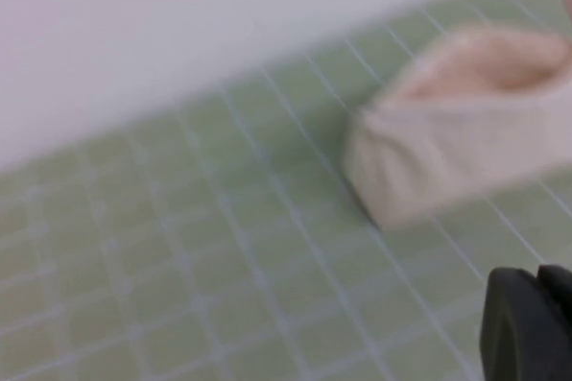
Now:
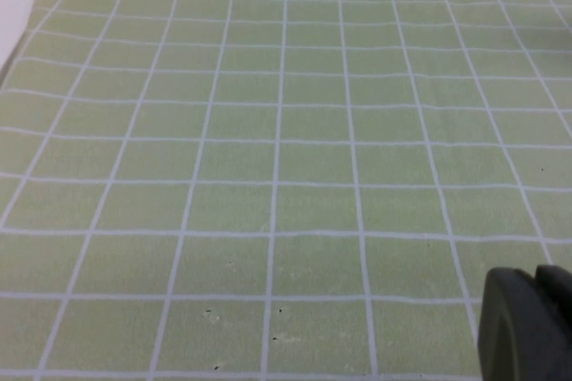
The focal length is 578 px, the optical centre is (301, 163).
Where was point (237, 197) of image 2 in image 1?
out of view
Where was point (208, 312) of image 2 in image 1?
out of view
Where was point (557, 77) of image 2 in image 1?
[311, 207]
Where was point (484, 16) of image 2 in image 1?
[236, 147]
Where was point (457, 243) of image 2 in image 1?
out of view
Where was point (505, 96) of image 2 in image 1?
[271, 251]
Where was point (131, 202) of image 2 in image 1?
out of view
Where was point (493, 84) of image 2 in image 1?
[259, 240]
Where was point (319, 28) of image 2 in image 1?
[79, 221]
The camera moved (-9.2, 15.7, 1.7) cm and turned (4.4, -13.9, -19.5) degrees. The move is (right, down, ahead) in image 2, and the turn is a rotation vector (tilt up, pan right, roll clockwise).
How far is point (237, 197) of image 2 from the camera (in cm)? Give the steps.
Same point in image 1: out of view, so can't triangulate
Depth by eye ≈ 33.9 cm
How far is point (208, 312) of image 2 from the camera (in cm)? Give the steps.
Same point in image 1: out of view, so can't triangulate
Depth by eye ≈ 28.0 cm
